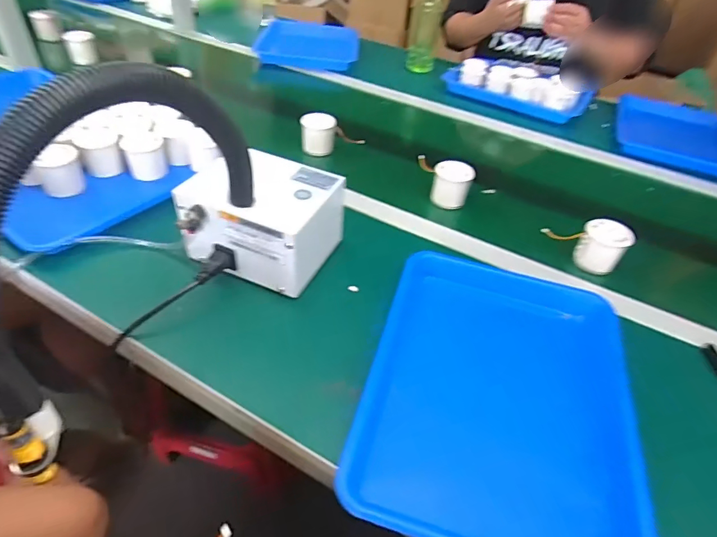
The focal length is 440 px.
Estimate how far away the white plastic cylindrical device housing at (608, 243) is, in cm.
61.6
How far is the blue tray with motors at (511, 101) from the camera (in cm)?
107.9
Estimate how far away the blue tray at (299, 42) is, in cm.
122.0
